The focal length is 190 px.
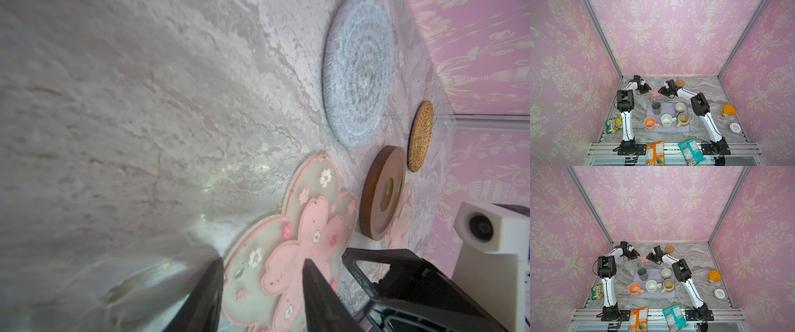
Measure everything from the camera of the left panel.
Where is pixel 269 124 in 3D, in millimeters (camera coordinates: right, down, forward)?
(4, -19, 103)

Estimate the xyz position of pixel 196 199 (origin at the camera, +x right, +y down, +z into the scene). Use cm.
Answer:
(-3.0, 1.5, 8.3)

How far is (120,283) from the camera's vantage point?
0.069m

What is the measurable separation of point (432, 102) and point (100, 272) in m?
0.469

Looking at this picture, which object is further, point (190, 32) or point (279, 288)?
point (279, 288)

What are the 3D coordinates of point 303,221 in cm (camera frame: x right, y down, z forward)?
(3.0, 4.0, 13.7)

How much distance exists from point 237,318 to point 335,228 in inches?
4.23

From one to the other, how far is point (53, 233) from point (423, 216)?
2.093 feet

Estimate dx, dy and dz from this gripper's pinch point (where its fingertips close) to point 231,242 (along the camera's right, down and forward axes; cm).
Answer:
(-1.6, -1.1, 0.5)

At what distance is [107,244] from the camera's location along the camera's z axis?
2.53 inches

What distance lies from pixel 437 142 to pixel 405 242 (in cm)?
22.4

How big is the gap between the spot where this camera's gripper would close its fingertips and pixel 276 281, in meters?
0.046

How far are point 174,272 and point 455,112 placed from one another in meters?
0.864

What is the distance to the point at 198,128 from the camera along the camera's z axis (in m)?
0.078

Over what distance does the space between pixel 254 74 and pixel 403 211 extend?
357 mm

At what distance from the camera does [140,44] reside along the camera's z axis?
0.062 meters

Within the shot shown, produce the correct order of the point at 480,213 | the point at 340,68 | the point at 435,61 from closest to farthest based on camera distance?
the point at 340,68, the point at 480,213, the point at 435,61

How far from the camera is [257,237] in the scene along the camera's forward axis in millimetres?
111

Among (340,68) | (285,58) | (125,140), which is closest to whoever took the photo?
(125,140)

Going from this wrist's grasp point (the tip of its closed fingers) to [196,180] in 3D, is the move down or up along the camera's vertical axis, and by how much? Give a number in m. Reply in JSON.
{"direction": "up", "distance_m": 0.044}

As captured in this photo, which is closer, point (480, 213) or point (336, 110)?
point (336, 110)

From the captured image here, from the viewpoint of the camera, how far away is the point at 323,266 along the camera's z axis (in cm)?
17.0

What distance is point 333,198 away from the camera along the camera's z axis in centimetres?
16.1

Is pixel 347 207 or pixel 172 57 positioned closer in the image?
pixel 172 57

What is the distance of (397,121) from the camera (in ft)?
0.774

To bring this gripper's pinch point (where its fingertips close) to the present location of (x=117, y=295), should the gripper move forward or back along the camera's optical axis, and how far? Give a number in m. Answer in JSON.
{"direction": "back", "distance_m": 0.025}

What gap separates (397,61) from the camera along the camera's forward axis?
200mm
